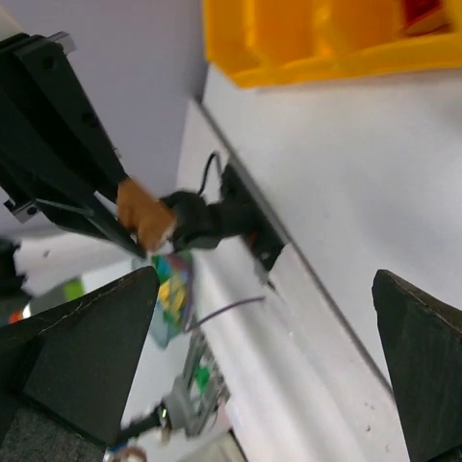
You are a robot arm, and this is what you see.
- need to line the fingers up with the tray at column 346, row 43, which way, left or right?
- Right.
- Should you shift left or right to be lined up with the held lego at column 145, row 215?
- Left.
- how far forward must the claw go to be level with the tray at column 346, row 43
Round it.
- 25 cm.
